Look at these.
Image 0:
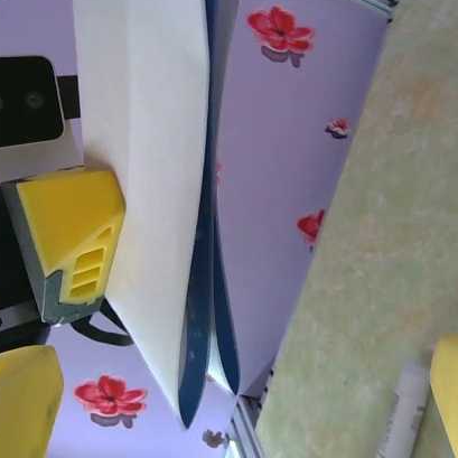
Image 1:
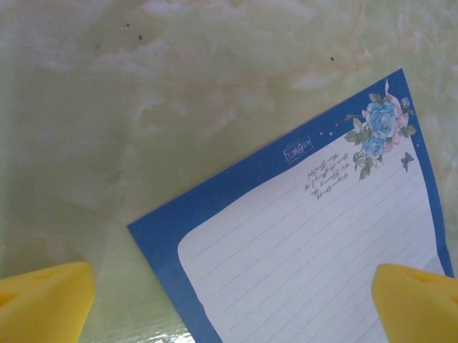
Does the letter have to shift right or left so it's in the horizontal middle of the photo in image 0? right
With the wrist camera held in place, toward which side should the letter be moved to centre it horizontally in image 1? left
